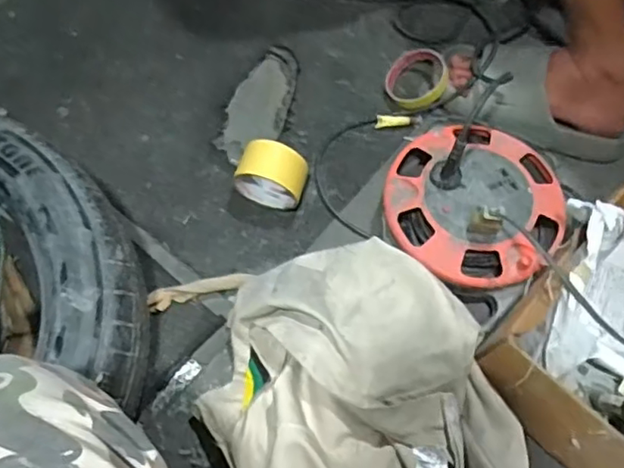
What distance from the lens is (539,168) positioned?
735mm

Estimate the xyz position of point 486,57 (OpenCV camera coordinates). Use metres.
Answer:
(0.231, -0.234, 0.814)

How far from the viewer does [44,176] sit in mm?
587

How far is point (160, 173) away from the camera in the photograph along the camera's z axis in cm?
78.2

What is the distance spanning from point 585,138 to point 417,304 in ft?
1.150

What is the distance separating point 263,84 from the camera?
86.6 cm

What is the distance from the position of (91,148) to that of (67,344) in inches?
13.65

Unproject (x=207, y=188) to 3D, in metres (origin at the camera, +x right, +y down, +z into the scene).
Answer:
(-0.136, -0.058, 0.771)

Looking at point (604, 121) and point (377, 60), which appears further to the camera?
point (377, 60)

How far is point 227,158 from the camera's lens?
31.50 inches

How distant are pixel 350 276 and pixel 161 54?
0.442 meters

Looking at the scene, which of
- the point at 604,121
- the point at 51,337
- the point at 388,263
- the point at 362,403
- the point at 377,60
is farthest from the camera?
the point at 377,60

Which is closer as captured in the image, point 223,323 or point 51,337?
point 51,337

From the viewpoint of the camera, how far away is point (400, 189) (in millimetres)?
705

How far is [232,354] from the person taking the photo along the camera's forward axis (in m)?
0.685

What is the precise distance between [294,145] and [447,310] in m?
0.326

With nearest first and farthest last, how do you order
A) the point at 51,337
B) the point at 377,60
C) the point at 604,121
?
1. the point at 51,337
2. the point at 604,121
3. the point at 377,60

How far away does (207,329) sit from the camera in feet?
2.307

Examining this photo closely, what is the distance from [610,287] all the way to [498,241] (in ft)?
0.515

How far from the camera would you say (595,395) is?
0.597 metres

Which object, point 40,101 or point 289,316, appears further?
point 40,101

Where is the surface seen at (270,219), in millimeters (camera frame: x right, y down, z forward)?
(-54, -18, 779)

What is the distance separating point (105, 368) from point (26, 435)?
29.6cm
